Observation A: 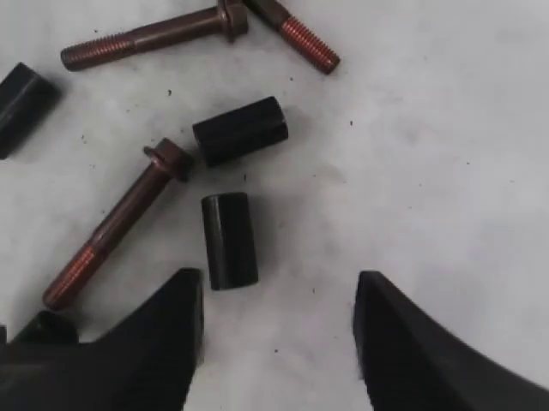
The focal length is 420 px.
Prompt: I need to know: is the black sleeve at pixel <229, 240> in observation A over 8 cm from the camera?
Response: Yep.

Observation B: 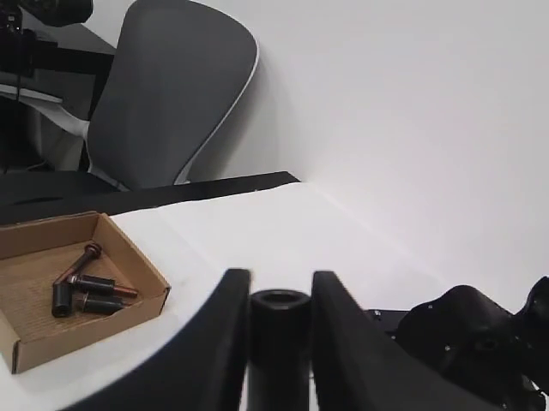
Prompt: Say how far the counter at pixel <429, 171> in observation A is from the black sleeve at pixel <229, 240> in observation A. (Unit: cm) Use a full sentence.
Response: A string stretched from the counter at pixel <429, 171> in observation A to the black sleeve at pixel <229, 240> in observation A would measure 8.7 cm.

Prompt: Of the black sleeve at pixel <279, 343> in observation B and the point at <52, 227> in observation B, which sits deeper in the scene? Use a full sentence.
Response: Between the point at <52, 227> in observation B and the black sleeve at pixel <279, 343> in observation B, the one that lies farther from the camera is the point at <52, 227> in observation B.

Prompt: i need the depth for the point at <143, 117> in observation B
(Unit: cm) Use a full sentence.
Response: From where the picture was taken, the point at <143, 117> in observation B is about 111.0 cm away.

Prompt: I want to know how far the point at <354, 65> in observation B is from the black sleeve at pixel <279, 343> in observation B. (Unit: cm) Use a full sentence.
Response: Measured in 3D, the distance from the point at <354, 65> in observation B to the black sleeve at pixel <279, 343> in observation B is 80.1 cm.

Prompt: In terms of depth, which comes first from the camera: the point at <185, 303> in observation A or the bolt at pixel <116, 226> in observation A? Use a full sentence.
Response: Between the point at <185, 303> in observation A and the bolt at pixel <116, 226> in observation A, the lens is nearest to the point at <185, 303> in observation A.

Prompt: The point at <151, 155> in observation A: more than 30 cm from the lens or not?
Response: Nope.

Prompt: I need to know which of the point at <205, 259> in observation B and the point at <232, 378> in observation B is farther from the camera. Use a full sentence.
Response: Of the point at <205, 259> in observation B and the point at <232, 378> in observation B, the more distant from the viewpoint is the point at <205, 259> in observation B.

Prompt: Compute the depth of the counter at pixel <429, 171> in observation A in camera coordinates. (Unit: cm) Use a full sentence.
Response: The range from the camera to the counter at pixel <429, 171> in observation A is 17.6 cm.

